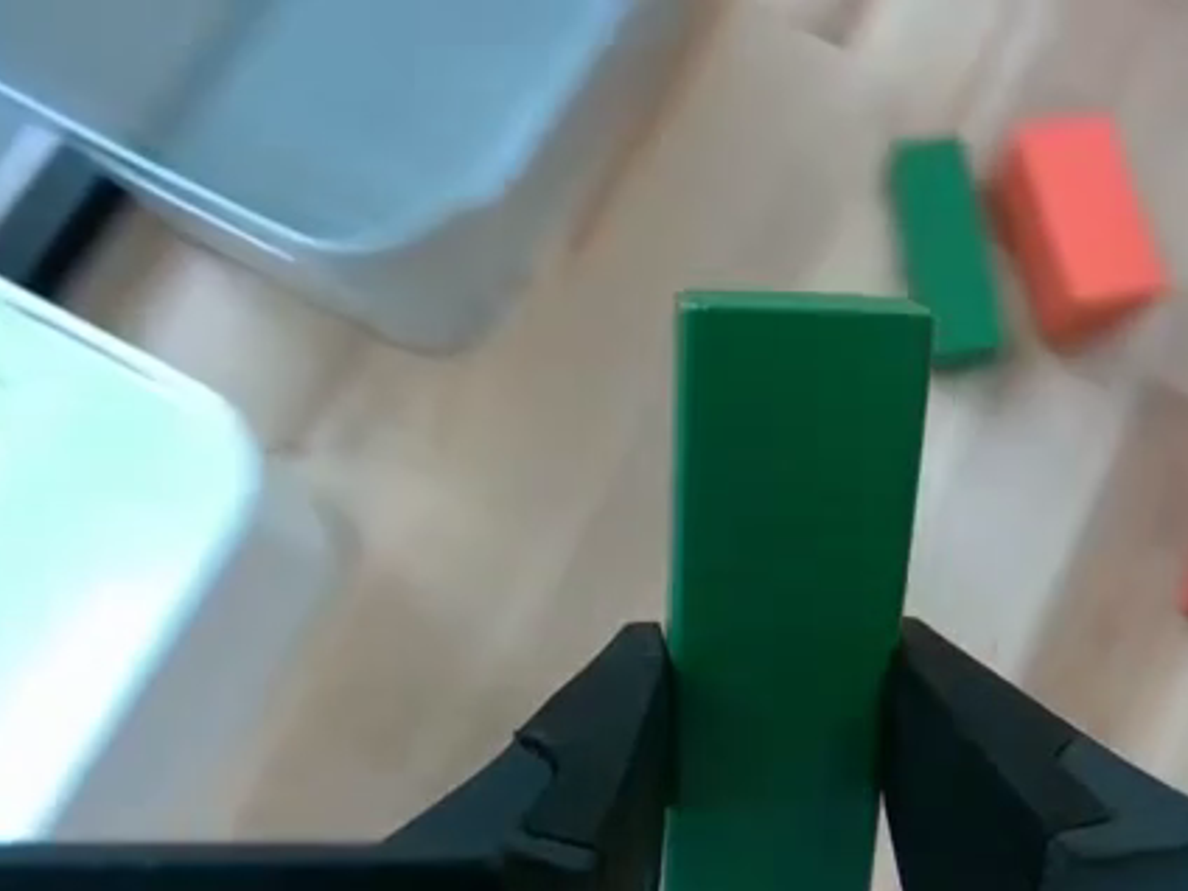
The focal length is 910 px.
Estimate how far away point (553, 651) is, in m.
0.260
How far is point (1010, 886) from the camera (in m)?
0.073
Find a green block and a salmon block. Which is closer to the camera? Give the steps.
Green block: at (799, 362), depth ≈ 8.5 cm
Salmon block: at (1080, 236), depth ≈ 26.3 cm
Compare the depths: 8.5 < 26.3
Closer to the camera: green block
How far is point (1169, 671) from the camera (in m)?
0.260
